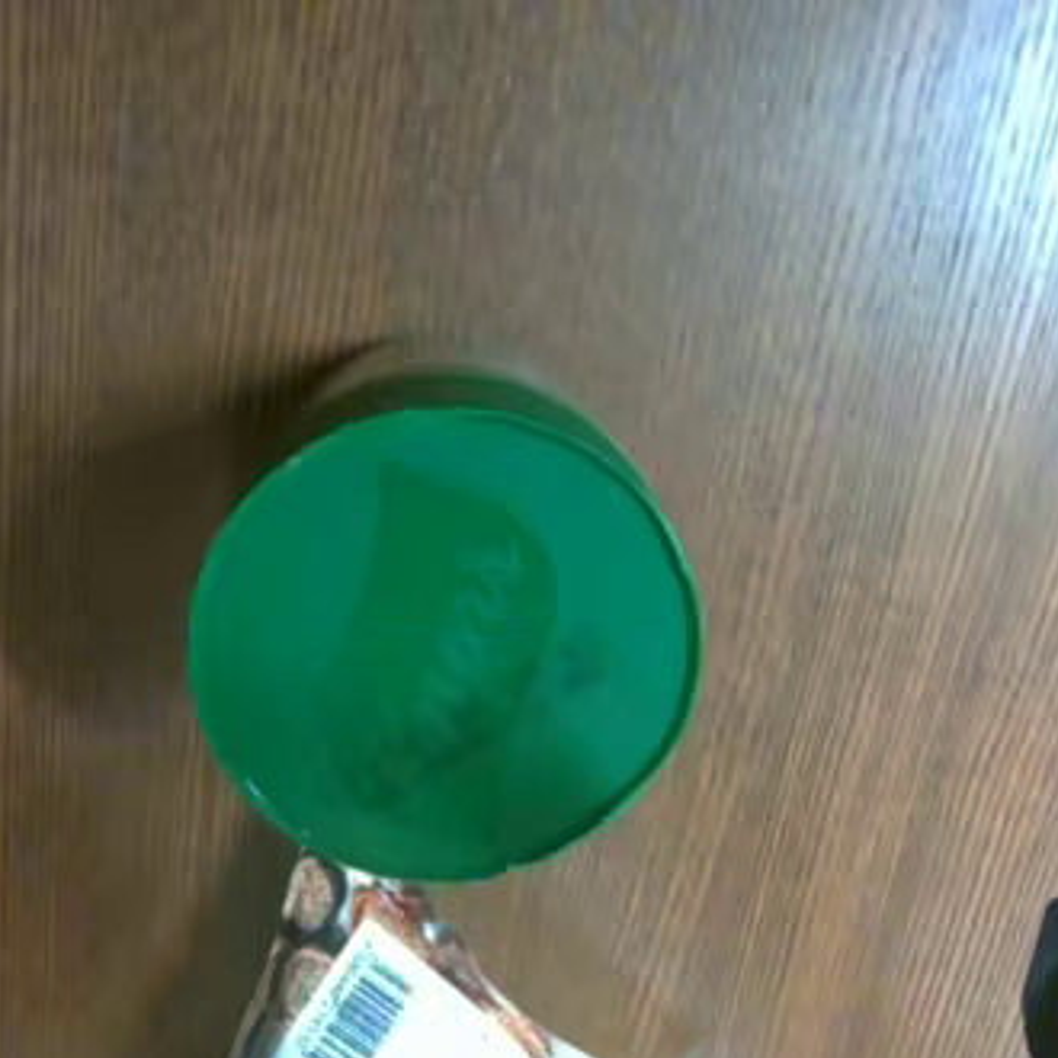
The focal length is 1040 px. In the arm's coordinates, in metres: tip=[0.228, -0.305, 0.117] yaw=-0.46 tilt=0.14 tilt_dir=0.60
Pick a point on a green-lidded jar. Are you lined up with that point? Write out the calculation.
Green-lidded jar: pixel (447, 636)
Spot straight below the gripper: (476, 738)
Error right in the image ≈ -0.003 m
Error up in the image ≈ 0.015 m
Image right, in the arm's axes = (cos(yaw), sin(yaw)) = (cos(-0.46), sin(-0.46)) = (0.896, -0.444)
Image up, in the arm's axes = (-sin(yaw), cos(yaw)) = (0.444, 0.896)
Move = error right × image right + error up × image up = -0.003 × (0.896, -0.444) + 0.015 × (0.444, 0.896) = (0.004, 0.015) m
Goal = tip + move = (0.228, -0.305) + (0.004, 0.015) = (0.232, -0.290) m
Distance to move = √(0.004² + 0.015²) = 0.016 m
Lined up (within 0.02 m)? 0.016 < 0.02, so yes
